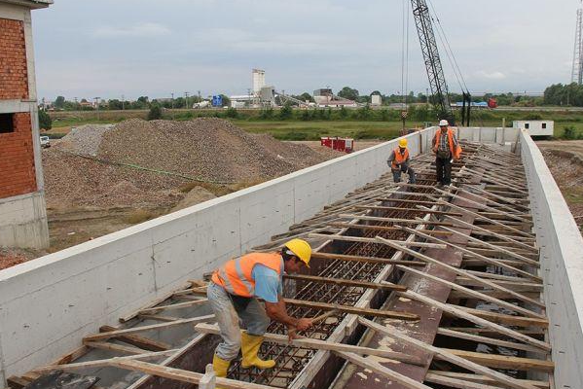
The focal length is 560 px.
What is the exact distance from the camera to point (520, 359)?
5.99 m

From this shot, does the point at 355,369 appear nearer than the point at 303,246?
No

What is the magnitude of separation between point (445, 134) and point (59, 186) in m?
19.0

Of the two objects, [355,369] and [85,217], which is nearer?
[355,369]

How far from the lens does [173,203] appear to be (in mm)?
23340

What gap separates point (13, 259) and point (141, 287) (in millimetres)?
8176

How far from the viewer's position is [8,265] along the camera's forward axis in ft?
44.1

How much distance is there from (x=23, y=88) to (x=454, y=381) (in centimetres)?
1384

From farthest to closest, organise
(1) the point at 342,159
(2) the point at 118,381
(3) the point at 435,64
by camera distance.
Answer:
(3) the point at 435,64 > (1) the point at 342,159 > (2) the point at 118,381

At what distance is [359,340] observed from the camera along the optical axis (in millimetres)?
6565

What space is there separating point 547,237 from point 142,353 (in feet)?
19.6

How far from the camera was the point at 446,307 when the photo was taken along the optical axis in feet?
22.3

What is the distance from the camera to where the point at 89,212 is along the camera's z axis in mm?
22419

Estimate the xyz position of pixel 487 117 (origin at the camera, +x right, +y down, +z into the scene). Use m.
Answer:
(23.73, -9.39, 68.25)

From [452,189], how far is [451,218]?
147 inches

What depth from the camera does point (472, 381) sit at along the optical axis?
20.1 ft

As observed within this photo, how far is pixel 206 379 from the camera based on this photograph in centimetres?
400

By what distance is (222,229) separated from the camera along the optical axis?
9284 millimetres

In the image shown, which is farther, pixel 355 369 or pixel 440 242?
pixel 440 242

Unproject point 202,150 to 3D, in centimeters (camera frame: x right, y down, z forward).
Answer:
(-513, -256, 3231)

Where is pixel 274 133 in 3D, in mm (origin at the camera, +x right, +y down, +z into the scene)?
(-1854, -6796, 62506)

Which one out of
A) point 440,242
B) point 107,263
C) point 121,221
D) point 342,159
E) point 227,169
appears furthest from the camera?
point 227,169

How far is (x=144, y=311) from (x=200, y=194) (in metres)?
14.1
